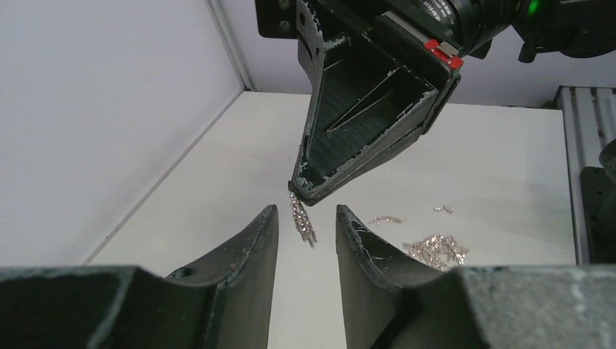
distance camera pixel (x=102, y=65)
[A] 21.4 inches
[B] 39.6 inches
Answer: A
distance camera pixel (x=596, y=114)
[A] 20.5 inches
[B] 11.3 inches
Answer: A
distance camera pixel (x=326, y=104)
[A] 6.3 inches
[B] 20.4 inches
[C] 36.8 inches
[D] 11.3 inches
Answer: A
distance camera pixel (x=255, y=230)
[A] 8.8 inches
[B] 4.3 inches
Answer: B
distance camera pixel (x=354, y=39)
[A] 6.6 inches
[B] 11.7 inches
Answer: A
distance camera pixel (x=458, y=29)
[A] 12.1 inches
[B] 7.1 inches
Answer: B
